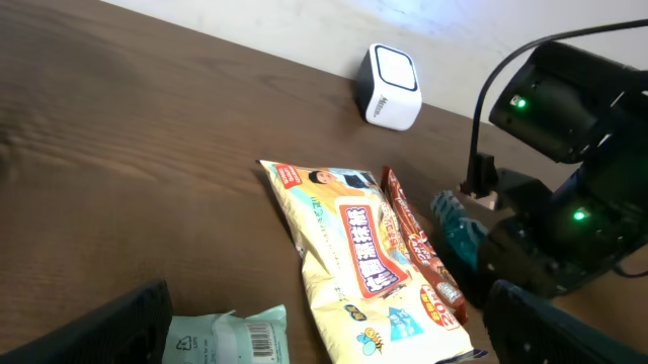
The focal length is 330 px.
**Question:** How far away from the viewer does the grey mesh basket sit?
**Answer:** I can't find the grey mesh basket in this picture.

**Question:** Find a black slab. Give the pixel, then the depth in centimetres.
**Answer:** I can't see the black slab here.

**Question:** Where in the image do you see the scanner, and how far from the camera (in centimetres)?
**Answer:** (392, 73), 50.1 centimetres

